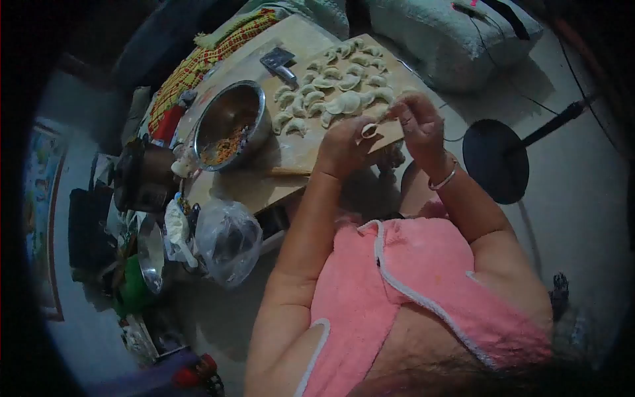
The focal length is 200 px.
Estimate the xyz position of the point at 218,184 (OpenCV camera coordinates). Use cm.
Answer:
(-33.1, -5.8, 51.9)

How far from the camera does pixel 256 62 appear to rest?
0.623 metres

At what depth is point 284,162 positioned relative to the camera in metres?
0.478

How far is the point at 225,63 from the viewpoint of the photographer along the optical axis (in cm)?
69.8

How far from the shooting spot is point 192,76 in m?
0.842

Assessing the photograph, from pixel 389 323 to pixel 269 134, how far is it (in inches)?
18.99

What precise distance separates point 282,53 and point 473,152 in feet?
3.028

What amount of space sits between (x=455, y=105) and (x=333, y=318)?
108.0cm

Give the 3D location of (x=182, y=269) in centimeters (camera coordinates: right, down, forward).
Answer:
(-53.5, 22.9, 54.8)

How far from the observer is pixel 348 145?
30.7 centimetres

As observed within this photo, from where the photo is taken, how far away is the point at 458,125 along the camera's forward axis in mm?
836

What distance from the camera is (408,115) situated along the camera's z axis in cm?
23.9

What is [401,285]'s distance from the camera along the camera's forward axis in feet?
0.628

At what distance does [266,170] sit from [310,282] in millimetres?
318

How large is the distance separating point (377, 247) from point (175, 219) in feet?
2.222

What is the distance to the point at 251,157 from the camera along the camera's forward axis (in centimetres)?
48.5

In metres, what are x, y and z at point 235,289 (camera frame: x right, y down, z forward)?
(-0.285, 0.244, 0.508)
